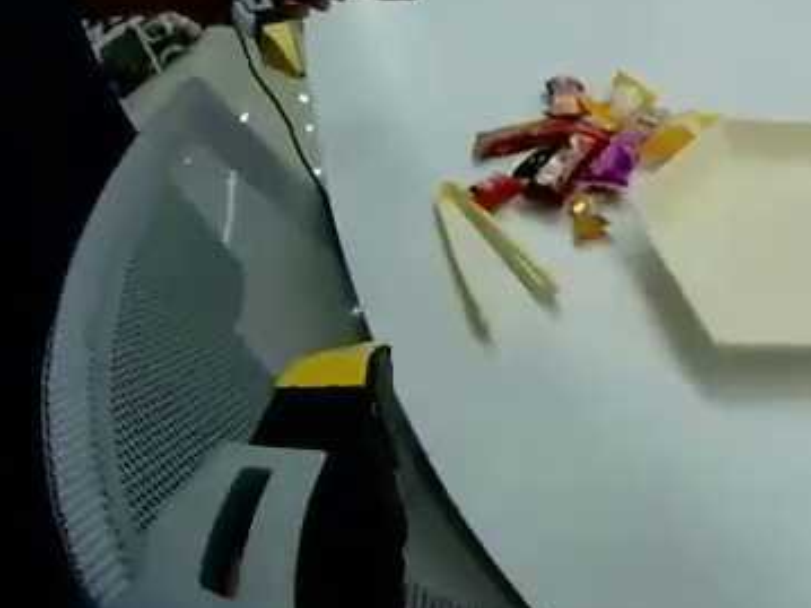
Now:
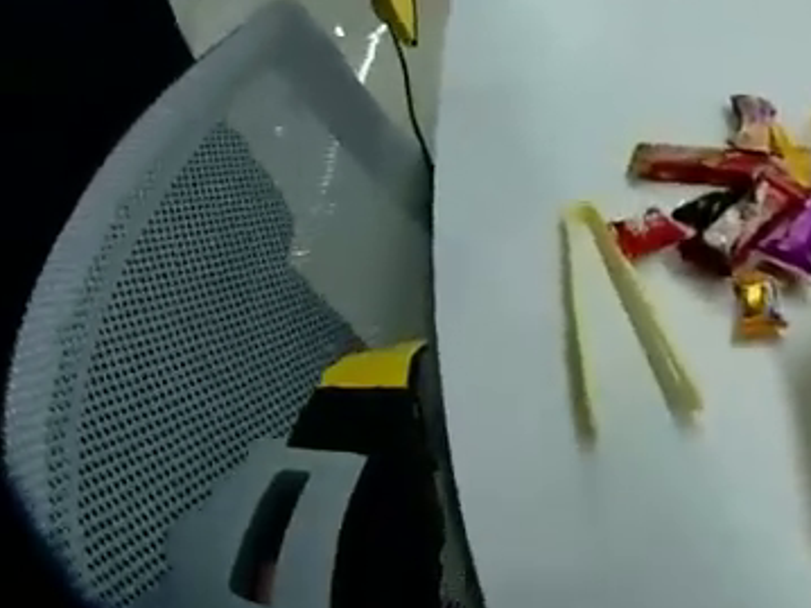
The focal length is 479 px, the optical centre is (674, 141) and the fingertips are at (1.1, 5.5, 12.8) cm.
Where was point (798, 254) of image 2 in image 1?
[611, 174]
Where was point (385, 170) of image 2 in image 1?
[292, 207]
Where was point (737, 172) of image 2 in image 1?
[556, 133]
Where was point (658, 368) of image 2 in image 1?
[524, 278]
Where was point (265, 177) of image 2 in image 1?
[207, 229]
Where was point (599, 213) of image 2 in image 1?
[459, 186]
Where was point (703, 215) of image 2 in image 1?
[533, 167]
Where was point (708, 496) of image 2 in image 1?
[581, 354]
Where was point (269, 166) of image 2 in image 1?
[208, 219]
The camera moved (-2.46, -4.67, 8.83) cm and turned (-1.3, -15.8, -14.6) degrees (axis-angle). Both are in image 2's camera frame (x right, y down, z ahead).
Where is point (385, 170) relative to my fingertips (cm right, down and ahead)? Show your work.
Match in image 1: (292, 207)
Lens distortion: too large to triangulate
Estimated depth ≈ 28.9 cm
Right of the camera ≈ -20.1 cm
Down from the camera ≈ 2.0 cm
Offset = (right, down, depth) - fingertips = (-20.1, 2.0, 28.9) - (1.1, 5.5, 12.8) = (-21.2, -3.5, 16.1) cm
If I closed now, would that point be between the fingertips? no
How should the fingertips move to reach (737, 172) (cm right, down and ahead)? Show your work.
Match in image 1: (556, 133)
Lens distortion: small
With the camera's turn undone = (556, 133) rotated by (1.3, 15.8, 14.6) degrees = (696, 110)
Disparity in y = 110 - 172 = -62 px
Pixels from centre = 110 - 141 = -31 px
Depth = (focal length * move down - pixels from centre * move ahead) / disparity = (479 * (-4.67) - (-31) * 8.83) / (-62) = (-2236.93 - (-273.73)) / (-62) = -1963.2 / (-62) = 31.7 cm
Right of the camera = (x - centre x) * depth / focal length = (737 - 674) * 31.7 / 479 = 4.2 cm
Down from the camera = (y - centre y) * depth / focal length = (172 - 141) * 31.7 / 479 = 2.1 cm
Offset = (right, down, depth) - fingertips = (4.2, 2.1, 31.7) - (1.1, 5.5, 12.8) = (3.1, -3.4, 18.9) cm
If I closed now, would that point be between the fingertips? no
